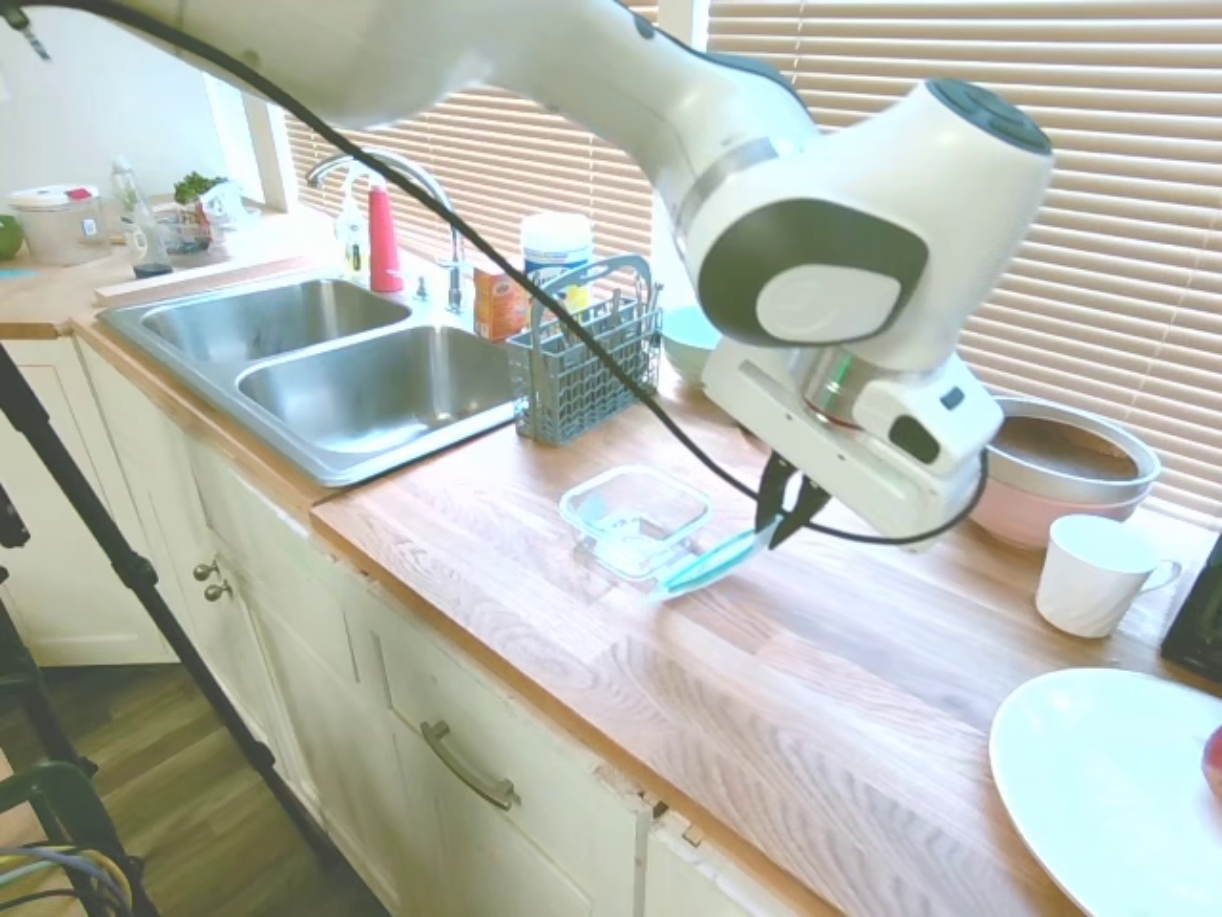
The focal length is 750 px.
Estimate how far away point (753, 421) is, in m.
0.536
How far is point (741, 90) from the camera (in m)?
0.393
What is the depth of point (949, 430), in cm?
41.9
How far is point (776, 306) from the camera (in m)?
0.354
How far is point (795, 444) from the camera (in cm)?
51.6
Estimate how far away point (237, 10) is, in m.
0.228
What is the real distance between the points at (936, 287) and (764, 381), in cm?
15.5
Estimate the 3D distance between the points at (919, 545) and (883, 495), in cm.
3.8
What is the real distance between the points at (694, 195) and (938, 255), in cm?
12.1
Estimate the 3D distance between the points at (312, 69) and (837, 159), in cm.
22.1
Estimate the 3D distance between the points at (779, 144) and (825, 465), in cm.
22.3
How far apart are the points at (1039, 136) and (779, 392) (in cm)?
21.5
